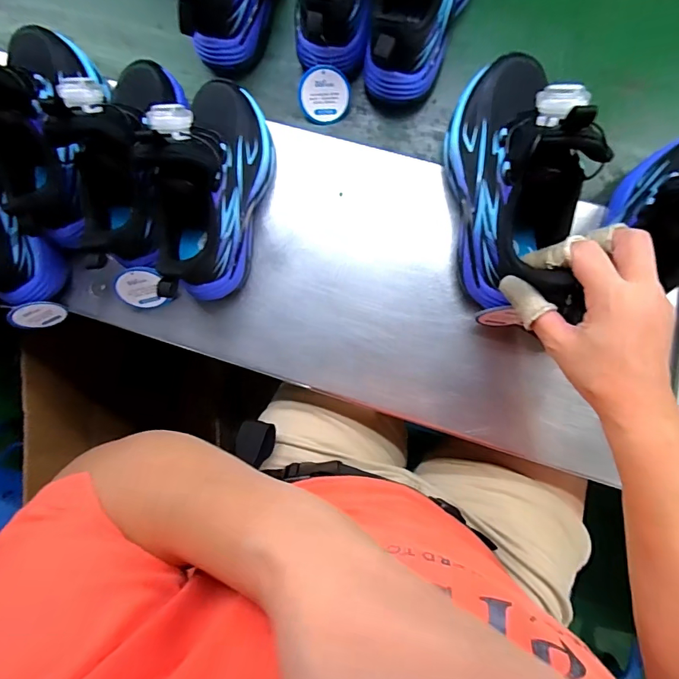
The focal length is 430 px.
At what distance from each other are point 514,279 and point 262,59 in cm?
34.8

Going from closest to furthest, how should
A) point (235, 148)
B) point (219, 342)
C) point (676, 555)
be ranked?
point (676, 555) → point (235, 148) → point (219, 342)

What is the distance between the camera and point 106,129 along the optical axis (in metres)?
0.314

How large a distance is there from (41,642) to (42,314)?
38.0 cm

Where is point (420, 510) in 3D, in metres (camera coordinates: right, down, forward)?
(0.067, 0.140, 0.353)

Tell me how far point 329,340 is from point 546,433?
217 mm

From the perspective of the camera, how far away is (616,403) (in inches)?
10.69

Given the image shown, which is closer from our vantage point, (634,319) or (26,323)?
(634,319)

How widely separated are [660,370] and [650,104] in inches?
11.47

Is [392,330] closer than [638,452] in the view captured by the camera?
No

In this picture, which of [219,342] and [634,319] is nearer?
[634,319]

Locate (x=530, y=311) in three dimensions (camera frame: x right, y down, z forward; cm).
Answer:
(13.5, -2.0, 30.4)

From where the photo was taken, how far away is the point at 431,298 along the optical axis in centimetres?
40.0

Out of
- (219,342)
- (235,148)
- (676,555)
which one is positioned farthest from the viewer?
(219,342)

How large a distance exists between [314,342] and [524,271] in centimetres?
19.3

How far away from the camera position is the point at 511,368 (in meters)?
0.397

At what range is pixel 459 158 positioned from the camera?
1.195ft

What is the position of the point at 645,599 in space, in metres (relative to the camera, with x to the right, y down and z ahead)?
(0.197, 0.168, 0.276)

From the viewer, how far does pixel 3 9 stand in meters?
0.479

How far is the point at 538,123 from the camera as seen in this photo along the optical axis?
0.280m

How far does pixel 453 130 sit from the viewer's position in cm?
36.8

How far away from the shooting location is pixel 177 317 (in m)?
0.427

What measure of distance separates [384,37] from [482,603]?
1.292ft
